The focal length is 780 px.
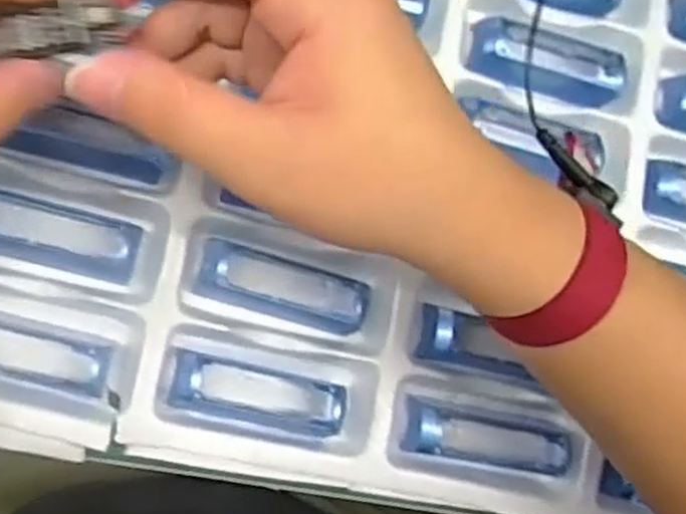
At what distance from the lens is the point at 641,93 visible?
43.0 centimetres

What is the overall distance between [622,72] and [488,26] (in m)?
0.074

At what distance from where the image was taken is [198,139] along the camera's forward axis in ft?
0.719

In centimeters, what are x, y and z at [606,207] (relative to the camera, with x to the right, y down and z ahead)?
(8.8, -1.8, 28.2)

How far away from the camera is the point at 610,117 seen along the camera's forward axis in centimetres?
41.8

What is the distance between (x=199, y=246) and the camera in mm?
358

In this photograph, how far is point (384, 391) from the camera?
1.221ft

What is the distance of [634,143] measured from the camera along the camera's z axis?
423 mm

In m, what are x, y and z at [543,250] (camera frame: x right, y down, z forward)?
(0.061, -0.003, 0.256)

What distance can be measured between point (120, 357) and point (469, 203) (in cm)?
18.2

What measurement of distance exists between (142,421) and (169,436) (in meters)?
0.014

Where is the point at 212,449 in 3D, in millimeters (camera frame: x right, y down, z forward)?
(-59, 84, 342)

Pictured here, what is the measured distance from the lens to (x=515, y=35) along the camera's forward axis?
408 millimetres

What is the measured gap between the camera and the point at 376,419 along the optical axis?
372 mm

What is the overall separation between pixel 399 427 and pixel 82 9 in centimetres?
25.1

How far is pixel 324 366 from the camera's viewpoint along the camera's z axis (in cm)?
38.3

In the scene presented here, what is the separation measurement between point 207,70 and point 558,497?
0.888 ft
